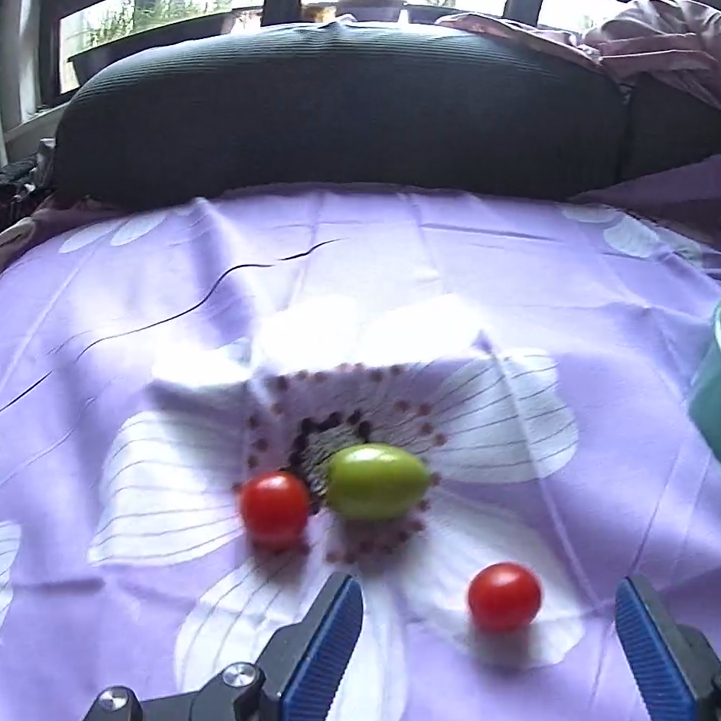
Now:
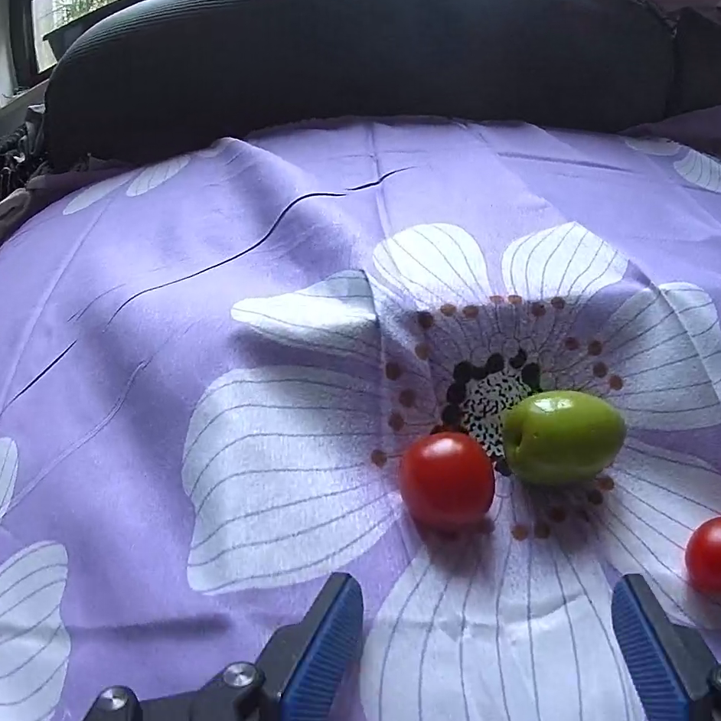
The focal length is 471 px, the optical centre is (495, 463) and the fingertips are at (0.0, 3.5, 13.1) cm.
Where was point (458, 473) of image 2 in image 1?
[278, 504]
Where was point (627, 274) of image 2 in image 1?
[474, 343]
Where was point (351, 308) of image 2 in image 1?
[239, 369]
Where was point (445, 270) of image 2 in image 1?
[314, 340]
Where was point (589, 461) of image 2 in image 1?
[392, 504]
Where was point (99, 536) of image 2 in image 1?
[43, 522]
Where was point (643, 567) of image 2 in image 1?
[429, 599]
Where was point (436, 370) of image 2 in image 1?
[287, 423]
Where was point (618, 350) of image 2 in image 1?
[445, 412]
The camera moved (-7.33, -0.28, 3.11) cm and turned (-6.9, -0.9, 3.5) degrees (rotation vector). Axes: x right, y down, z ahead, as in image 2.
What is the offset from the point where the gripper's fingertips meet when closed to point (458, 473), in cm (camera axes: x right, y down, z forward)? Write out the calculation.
Match in image 1: (278, 504)
Lens distortion: too large to triangulate
Estimated depth ~ 14.3 cm
Right of the camera = (x - centre x) * depth / focal length = (458 - 495) * 14.3 / 471 = -1.1 cm
Down from the camera = (y - centre y) * depth / focal length = (473 - 463) * 14.3 / 471 = 0.3 cm
From the fingertips = (right, down, depth) - fingertips = (-1.1, 0.3, 14.3) - (0.0, 3.5, 13.1) = (-1.1, -3.2, 1.2) cm
Would the fingertips close on that exact spot? no
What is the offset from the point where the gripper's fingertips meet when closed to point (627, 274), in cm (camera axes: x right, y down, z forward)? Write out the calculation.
Match in image 1: (474, 343)
Lens distortion: too large to triangulate
Estimated depth ~ 20.1 cm
Right of the camera ~ 6.2 cm
Down from the camera ~ -8.8 cm
From the fingertips = (right, down, depth) - fingertips = (6.2, -8.8, 20.1) - (0.0, 3.5, 13.1) = (6.2, -12.3, 7.0) cm
Would the fingertips close on that exact spot? no
